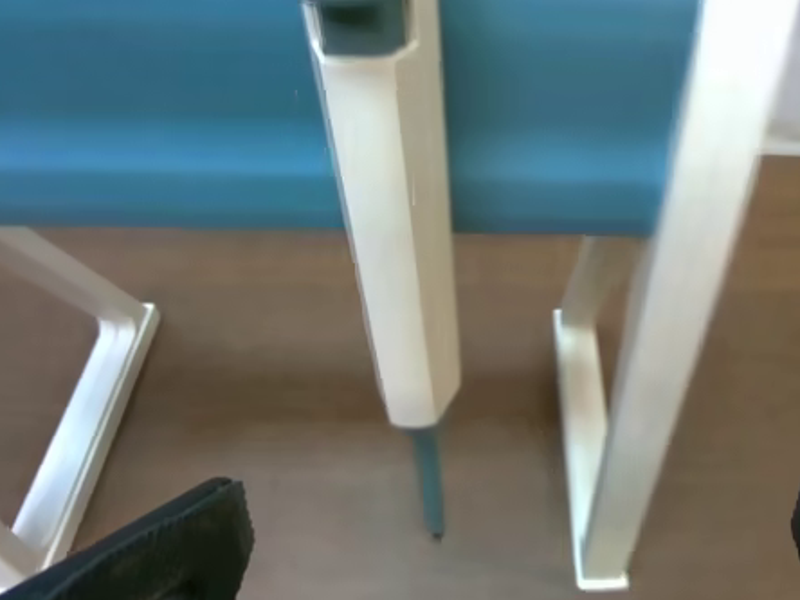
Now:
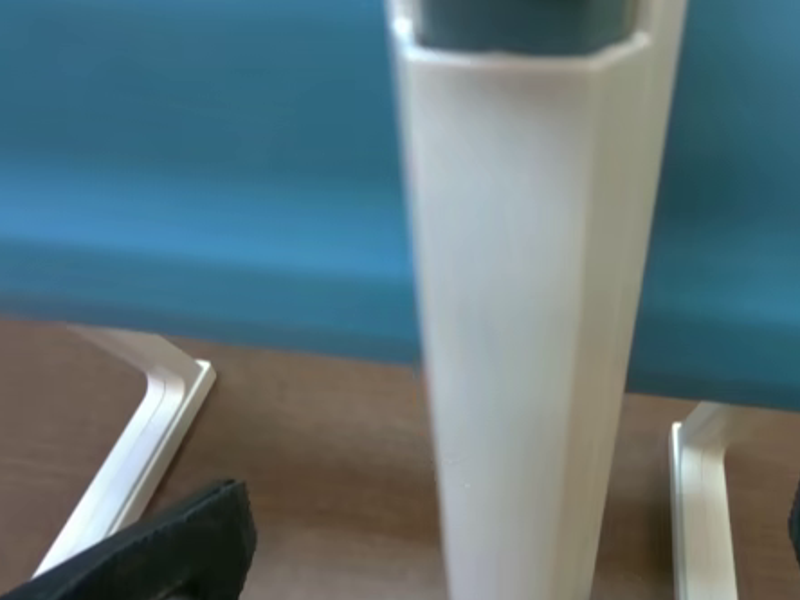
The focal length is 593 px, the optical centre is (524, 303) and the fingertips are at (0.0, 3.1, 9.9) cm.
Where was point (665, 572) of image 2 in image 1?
[557, 420]
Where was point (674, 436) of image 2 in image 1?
[556, 320]
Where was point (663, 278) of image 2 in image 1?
[466, 157]
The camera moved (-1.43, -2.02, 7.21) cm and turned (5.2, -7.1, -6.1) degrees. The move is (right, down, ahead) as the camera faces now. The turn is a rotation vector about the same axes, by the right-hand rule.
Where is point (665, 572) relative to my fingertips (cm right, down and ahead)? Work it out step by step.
Same point in image 1: (557, 420)
Lens distortion: small
Corrected for the turn = (557, 420) rotated by (-5.2, 7.1, 6.1) degrees = (617, 486)
Disparity in y = 486 - 572 = -86 px
Pixels from centre = 486 - 303 = 183 px
Depth = (focal length · move down - pixels from centre · move ahead) / disparity = (593 · (-2.02) - 183 · 7.21) / (-86) = (-1197.86 - 1319.43) / (-86) = -2517.29 / (-86) = 29.3 cm
Right of the camera = (x - centre x) · depth / focal length = (665 - 524) · 29.3 / 593 = 7.0 cm
Down from the camera = (y - centre y) · depth / focal length = (572 - 303) · 29.3 / 593 = 13.3 cm
Offset = (right, down, depth) - fingertips = (7.0, 13.3, 29.3) - (0.0, 3.1, 9.9) = (7.0, 10.2, 19.4) cm
Would closing now pinch that exact spot? no
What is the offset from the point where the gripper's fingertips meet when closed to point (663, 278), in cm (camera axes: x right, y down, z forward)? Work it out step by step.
Same point in image 1: (466, 157)
Lens distortion: small
Corrected for the turn = (466, 157) rotated by (-5.2, 7.1, 6.1) degrees = (553, 212)
Disparity in x = 553 - 663 = -110 px
Pixels from centre = 553 - 524 = 29 px
Depth = (focal length · move right - pixels from centre · move ahead) / disparity = (593 · (-1.43) - 29 · 7.21) / (-110) = (-847.99 - 209.09) / (-110) = -1057.08 / (-110) = 9.6 cm
Right of the camera = (x - centre x) · depth / focal length = (663 - 524) · 9.6 / 593 = 2.3 cm
Down from the camera = (y - centre y) · depth / focal length = (278 - 303) · 9.6 / 593 = -0.4 cm
Offset = (right, down, depth) - fingertips = (2.3, -0.4, 9.6) - (0.0, 3.1, 9.9) = (2.3, -3.5, -0.3) cm
Would closing now pinch that exact spot? no
